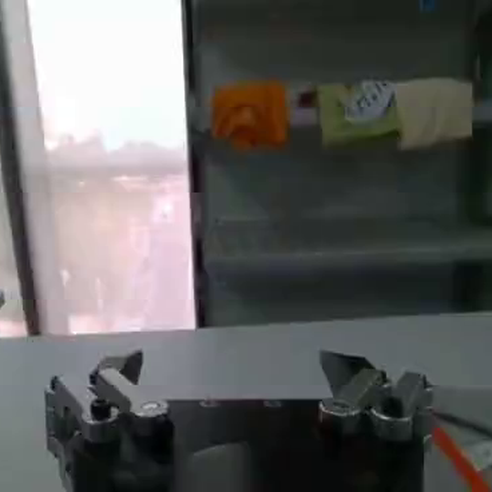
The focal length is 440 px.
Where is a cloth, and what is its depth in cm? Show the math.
Location: (250, 103)
Edges: (213, 115), (288, 115)
Size in the image = 288 - 213 = 75 px
True size ≈ 17.9 cm
Depth = focal length · true size / size in the image = 440 · 17.9 / 75 = 105.0 cm
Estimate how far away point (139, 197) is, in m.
1.677
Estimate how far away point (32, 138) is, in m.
1.643
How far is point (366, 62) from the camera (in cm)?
141.0
